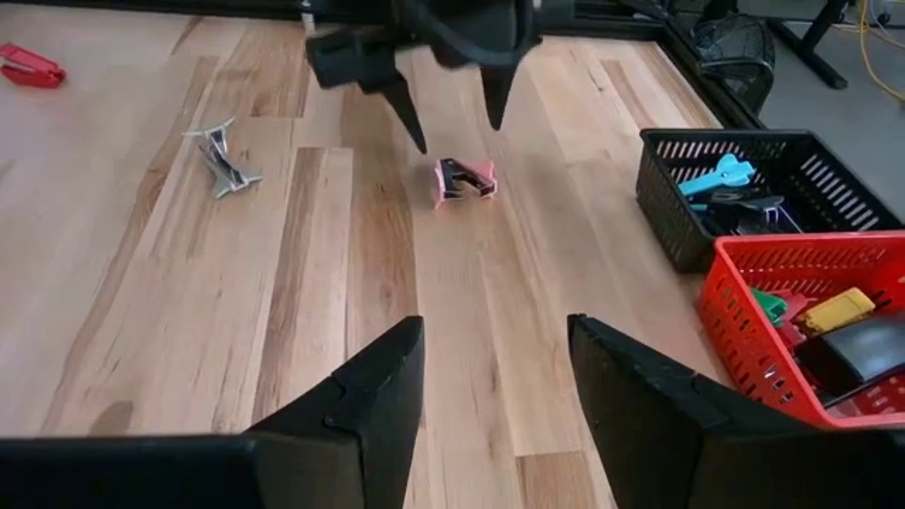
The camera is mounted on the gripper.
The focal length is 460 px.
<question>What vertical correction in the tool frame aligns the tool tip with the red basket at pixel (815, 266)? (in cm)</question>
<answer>Down 5.6 centimetres.</answer>
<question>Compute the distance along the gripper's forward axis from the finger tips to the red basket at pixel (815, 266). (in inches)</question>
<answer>7.1 inches.</answer>
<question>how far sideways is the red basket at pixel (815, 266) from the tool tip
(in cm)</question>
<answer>Right 22.0 centimetres.</answer>
